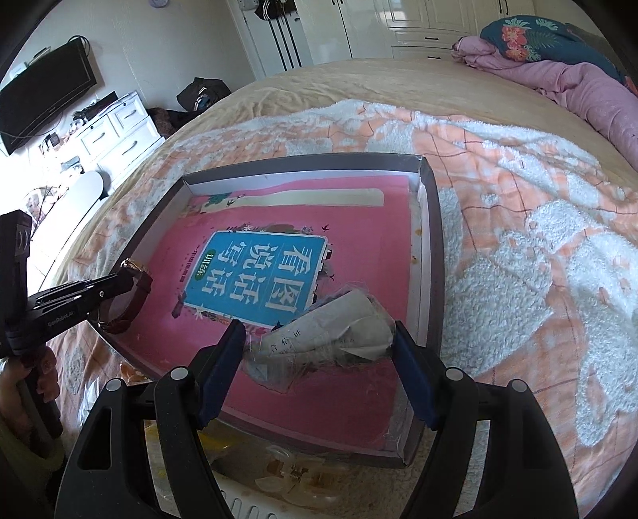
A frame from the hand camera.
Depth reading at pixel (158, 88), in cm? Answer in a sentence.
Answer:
I'd say 131.5 cm.
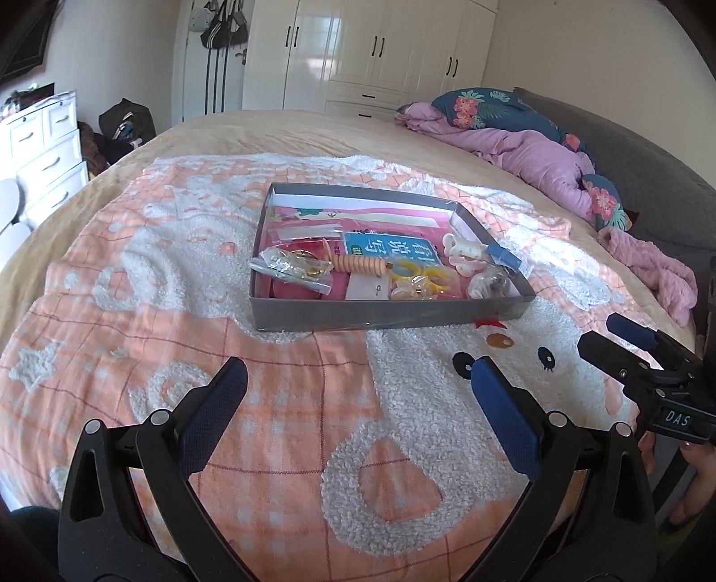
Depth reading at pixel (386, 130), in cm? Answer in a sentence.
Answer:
I'd say 120.6 cm.
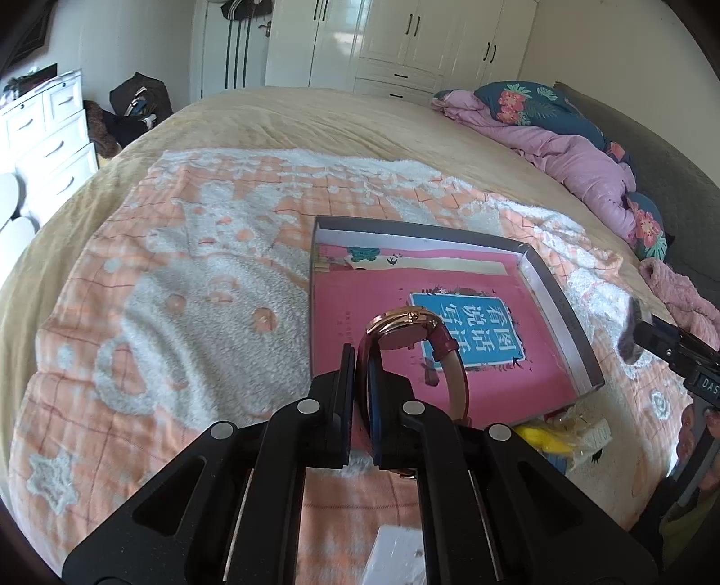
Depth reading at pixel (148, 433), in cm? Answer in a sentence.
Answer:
I'd say 14.0 cm.
